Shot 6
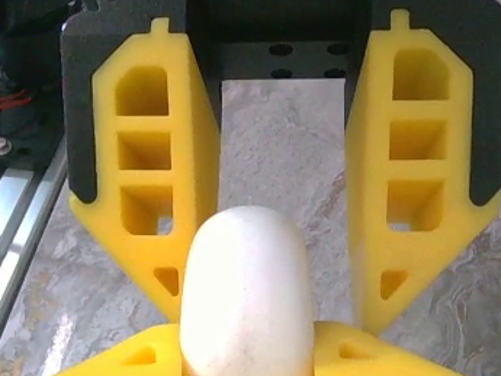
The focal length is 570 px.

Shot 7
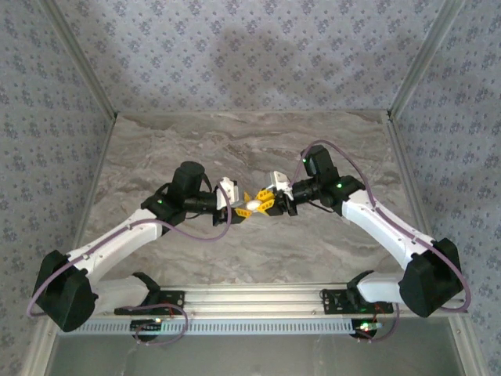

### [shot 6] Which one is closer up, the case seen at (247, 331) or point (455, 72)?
case seen at (247, 331)

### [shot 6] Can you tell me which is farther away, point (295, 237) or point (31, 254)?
point (31, 254)

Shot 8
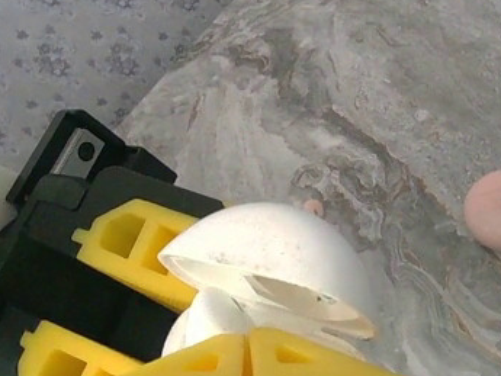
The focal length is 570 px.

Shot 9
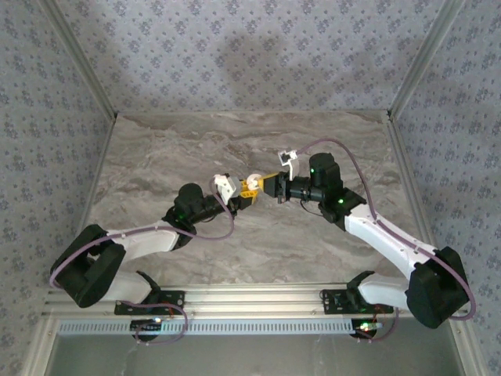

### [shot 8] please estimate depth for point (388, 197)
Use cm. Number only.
39.5

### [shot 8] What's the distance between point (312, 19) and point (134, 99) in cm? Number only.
28.8

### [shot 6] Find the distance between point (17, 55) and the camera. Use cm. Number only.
42.4

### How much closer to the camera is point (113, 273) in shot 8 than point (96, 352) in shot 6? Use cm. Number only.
19.9

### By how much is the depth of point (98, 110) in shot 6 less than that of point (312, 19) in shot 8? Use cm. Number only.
45.3

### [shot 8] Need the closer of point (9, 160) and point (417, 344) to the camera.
point (417, 344)

